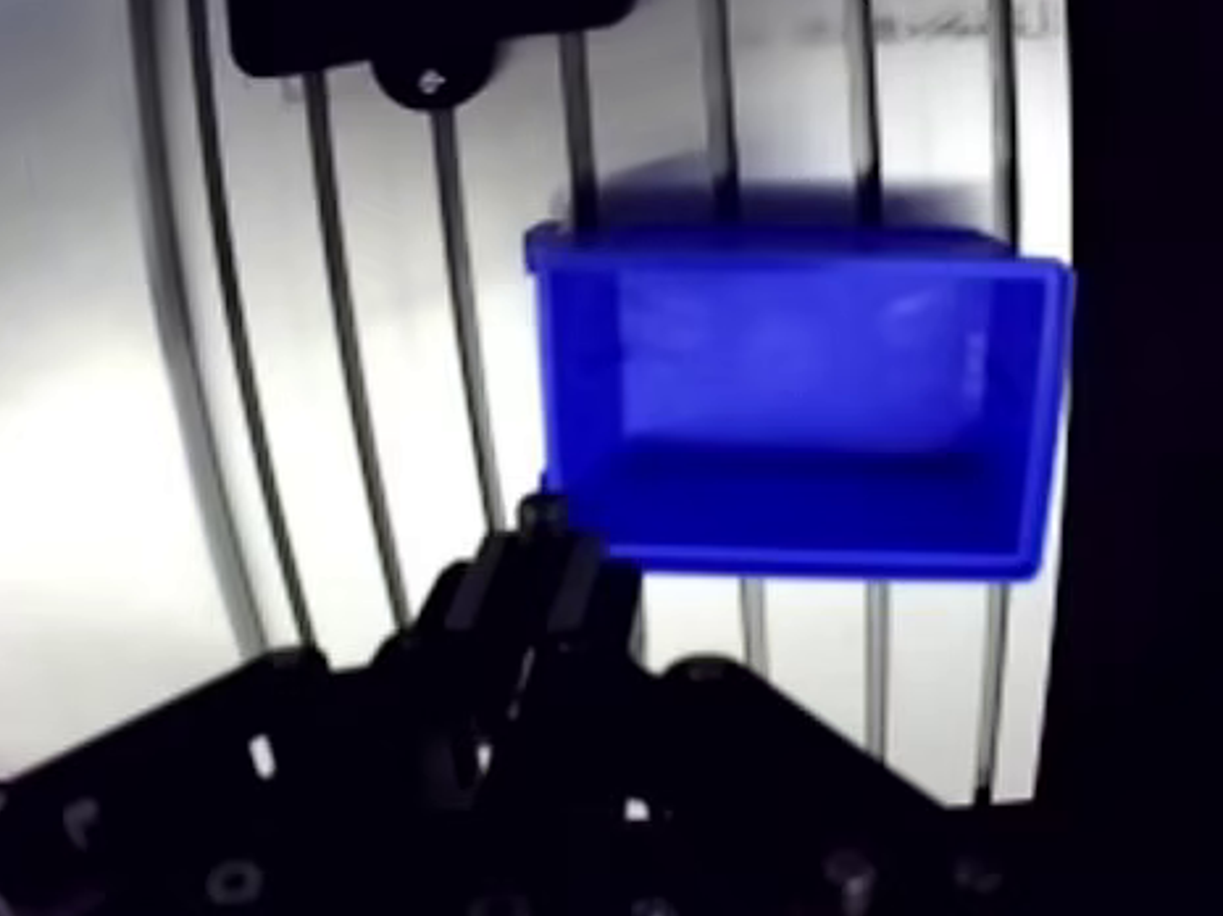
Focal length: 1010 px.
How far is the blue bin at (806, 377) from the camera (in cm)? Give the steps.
Physical size ≈ 16.8 cm
Edge pixels: (546, 399), (1059, 406)
Apparent size = √((1059 - 546)² + (406 - 399)²) = 513 px
Depth = focal length · physical size / apparent size = 1010 · 16.8 / 513 = 33.1 cm
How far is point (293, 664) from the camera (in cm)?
12.2
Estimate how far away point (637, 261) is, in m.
0.287
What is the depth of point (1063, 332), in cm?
28.4
